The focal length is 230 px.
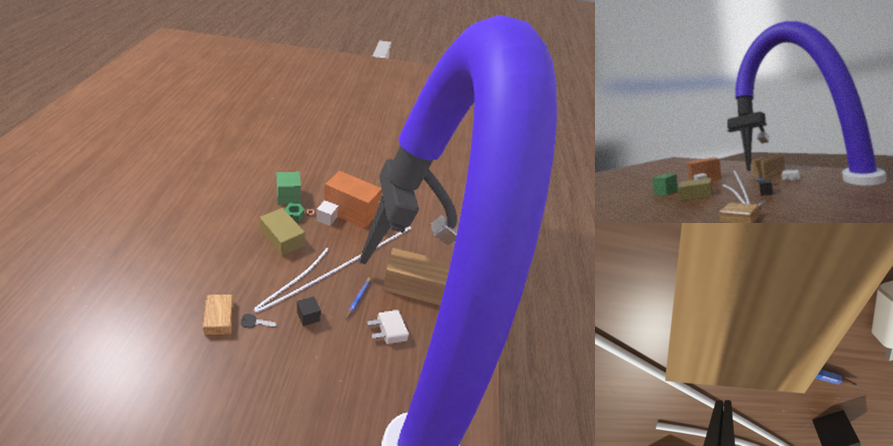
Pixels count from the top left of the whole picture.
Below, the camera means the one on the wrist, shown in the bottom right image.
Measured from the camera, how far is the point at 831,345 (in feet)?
0.225

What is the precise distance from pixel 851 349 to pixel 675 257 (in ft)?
0.377

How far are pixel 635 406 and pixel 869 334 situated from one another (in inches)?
6.17

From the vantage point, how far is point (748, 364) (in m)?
0.070

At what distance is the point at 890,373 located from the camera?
162mm

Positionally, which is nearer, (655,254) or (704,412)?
(655,254)

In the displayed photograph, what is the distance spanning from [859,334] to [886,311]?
0.028m

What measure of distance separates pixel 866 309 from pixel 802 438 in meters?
0.139

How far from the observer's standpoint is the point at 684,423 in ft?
0.564

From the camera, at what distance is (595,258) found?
9.1 cm

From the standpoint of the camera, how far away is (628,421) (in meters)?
0.163

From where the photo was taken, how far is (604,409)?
0.495 ft

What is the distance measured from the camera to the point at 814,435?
0.208m

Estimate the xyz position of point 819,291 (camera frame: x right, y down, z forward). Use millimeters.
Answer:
(19, -11, 56)

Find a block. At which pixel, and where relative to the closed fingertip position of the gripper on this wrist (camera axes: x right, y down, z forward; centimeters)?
[836,430], offset (8.2, 3.8, 6.1)

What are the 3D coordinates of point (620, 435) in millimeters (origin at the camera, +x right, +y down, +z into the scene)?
(-94, 76, 172)

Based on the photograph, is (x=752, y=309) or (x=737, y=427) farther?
(x=737, y=427)

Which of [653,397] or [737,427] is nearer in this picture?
[653,397]
